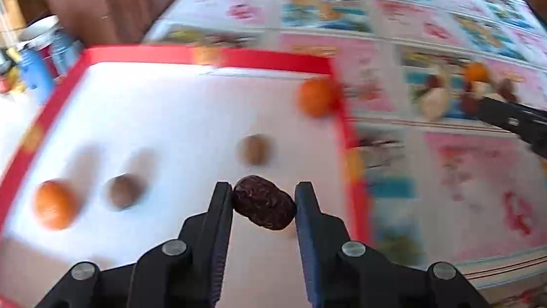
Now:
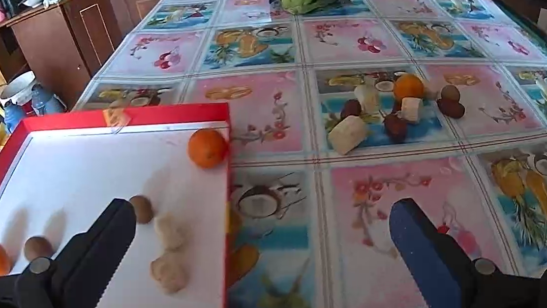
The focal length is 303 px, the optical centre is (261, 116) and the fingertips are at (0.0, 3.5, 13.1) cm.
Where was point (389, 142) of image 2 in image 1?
[464, 117]
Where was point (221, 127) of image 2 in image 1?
[326, 79]
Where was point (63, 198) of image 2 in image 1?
[146, 134]
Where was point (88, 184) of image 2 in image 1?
[177, 122]
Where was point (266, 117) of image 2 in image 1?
[356, 78]
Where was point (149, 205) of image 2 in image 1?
[267, 147]
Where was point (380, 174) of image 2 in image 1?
[460, 142]
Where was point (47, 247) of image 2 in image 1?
[133, 187]
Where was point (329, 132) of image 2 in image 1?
[416, 100]
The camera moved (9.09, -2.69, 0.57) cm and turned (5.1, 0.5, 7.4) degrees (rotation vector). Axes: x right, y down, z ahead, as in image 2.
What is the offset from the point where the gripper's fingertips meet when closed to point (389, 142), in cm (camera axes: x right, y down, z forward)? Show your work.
In image 1: (464, 117)
Lens distortion: too large to triangulate
Depth ≈ 26.4 cm
Right of the camera ≈ 12.0 cm
Down from the camera ≈ 2.4 cm
Offset = (right, down, depth) - fingertips = (12.0, 2.4, 26.4) - (0.0, 3.5, 13.1) = (12.0, -1.1, 13.3) cm
Would the fingertips close on that exact spot? no
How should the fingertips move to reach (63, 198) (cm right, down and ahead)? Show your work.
In image 1: (146, 134)
Lens distortion: too large to triangulate
Depth ≈ 23.2 cm
Right of the camera ≈ -18.5 cm
Down from the camera ≈ 7.7 cm
Offset = (right, down, depth) - fingertips = (-18.5, 7.7, 23.2) - (0.0, 3.5, 13.1) = (-18.5, 4.2, 10.1) cm
Would the fingertips close on that exact spot? no
